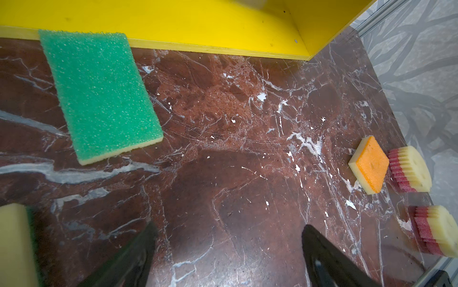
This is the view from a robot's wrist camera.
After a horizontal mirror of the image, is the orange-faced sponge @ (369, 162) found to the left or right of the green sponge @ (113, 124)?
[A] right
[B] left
B

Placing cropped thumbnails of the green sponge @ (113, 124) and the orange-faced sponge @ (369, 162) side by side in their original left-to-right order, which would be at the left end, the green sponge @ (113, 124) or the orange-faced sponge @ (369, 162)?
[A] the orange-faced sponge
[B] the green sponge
B

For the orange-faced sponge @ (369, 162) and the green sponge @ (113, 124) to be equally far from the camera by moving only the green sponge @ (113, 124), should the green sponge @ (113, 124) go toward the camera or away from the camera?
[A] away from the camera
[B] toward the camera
A

